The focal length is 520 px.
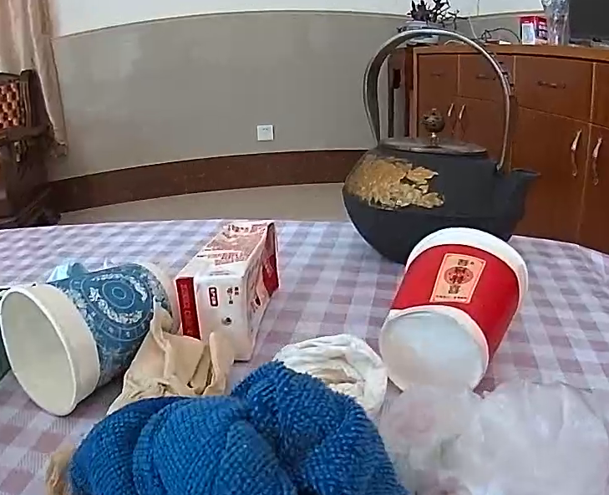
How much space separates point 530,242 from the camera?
0.479 m

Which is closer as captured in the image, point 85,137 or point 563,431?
point 563,431

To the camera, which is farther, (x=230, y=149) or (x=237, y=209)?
(x=230, y=149)

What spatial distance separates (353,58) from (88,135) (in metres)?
1.442

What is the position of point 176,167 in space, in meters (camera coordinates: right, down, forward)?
(-0.666, -0.449, 2.689)

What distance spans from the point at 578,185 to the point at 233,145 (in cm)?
185.1

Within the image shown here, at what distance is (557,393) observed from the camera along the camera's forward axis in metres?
0.136

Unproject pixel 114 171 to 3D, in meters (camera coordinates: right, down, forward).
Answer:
(-0.994, -0.449, 2.630)

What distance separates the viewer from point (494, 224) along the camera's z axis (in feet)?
1.196

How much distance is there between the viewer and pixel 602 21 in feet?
4.514

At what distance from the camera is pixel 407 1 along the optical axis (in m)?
2.607

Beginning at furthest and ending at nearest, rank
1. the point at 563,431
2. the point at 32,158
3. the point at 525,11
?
the point at 32,158
the point at 525,11
the point at 563,431

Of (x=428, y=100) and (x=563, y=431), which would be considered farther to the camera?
(x=428, y=100)

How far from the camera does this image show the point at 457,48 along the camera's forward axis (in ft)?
6.049

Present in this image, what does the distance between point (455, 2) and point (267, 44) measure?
1.017 metres

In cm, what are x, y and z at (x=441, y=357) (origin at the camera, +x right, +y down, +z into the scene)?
(6.2, 4.7, 22.3)

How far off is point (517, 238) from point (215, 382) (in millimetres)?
369

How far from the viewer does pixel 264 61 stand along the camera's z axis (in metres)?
2.600

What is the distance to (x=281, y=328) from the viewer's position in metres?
0.313

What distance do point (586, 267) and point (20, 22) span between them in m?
2.776

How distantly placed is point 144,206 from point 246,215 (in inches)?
24.05

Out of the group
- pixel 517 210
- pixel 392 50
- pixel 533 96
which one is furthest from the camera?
pixel 533 96

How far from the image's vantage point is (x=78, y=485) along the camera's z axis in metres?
0.113
